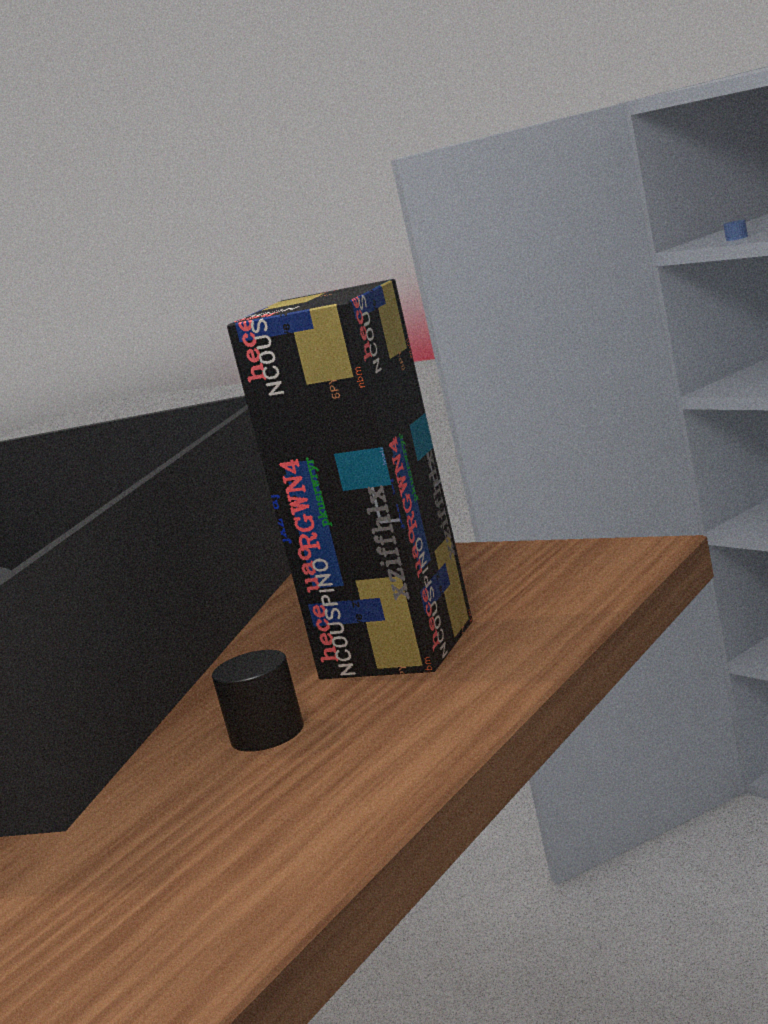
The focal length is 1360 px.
Question: How far is pixel x=218, y=653 away from the cylinder seen at x=258, y=700, in inches? A rough figure will do. Return JSON.
Answer: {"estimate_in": 6}

Question: If I'm looking through this camera, how far away is the box seen at x=354, y=480, in inches? A rough figure will do. Return JSON.
Answer: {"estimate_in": 27}

Question: Which of pixel x=663, y=137 and the cylinder seen at x=258, y=700 is at the front, depth-wise? Return JSON.
Answer: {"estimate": "cylinder seen at x=258, y=700"}

